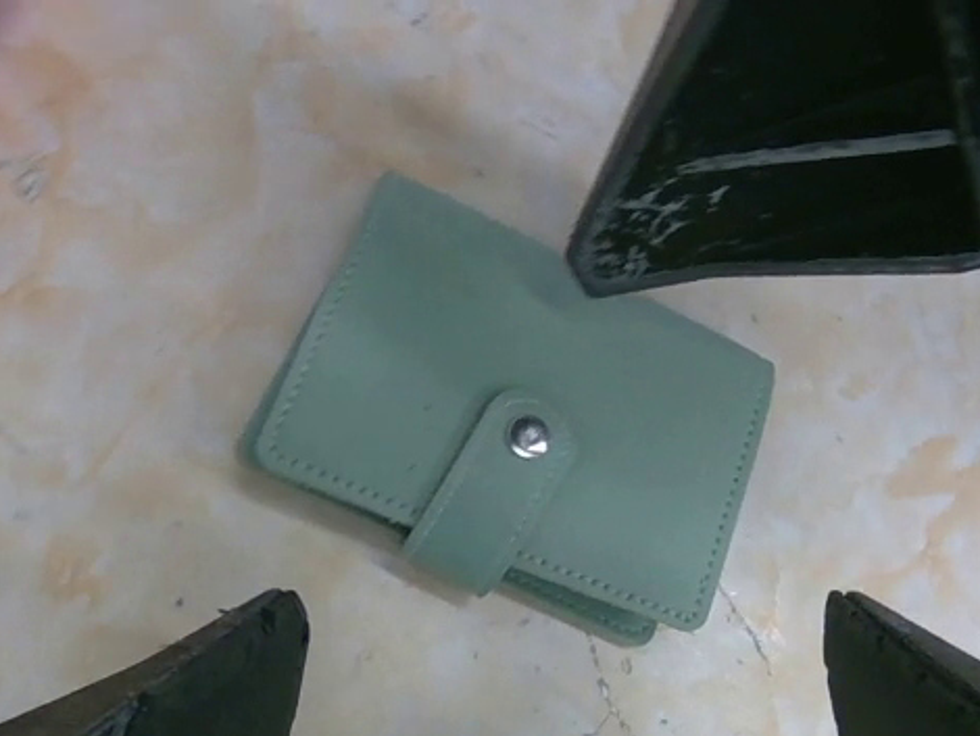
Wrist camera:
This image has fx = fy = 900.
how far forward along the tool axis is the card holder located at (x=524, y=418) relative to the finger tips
Approx. 60 millimetres.
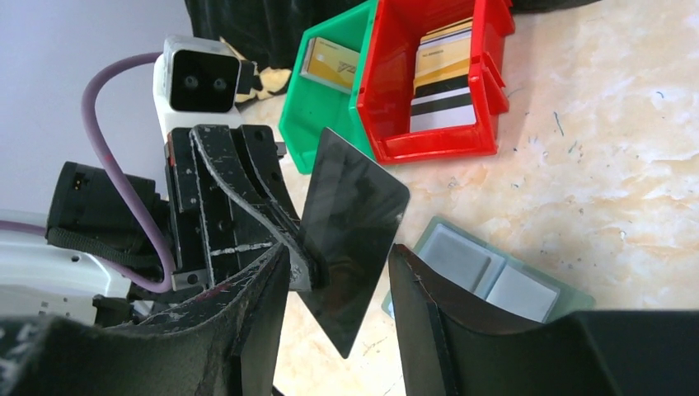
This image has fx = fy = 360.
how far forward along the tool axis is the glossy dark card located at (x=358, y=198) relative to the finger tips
Approx. 6 millimetres.
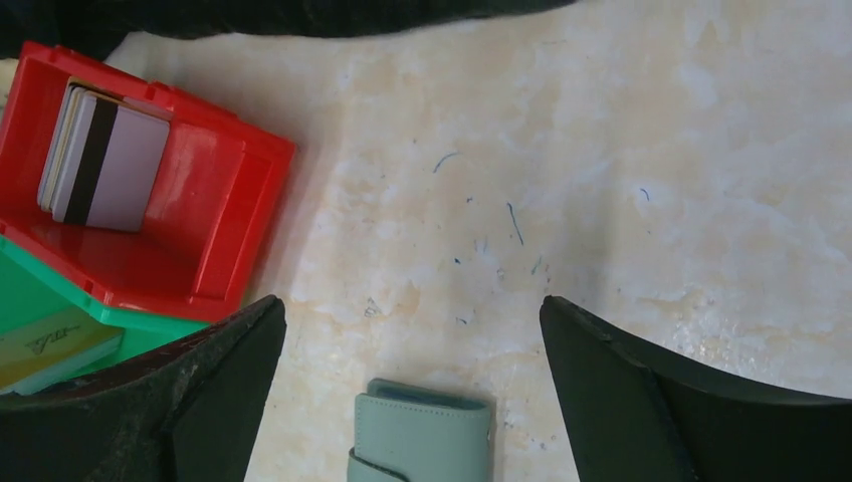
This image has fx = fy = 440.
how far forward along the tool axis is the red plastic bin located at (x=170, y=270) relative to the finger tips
Approx. 91 millimetres.
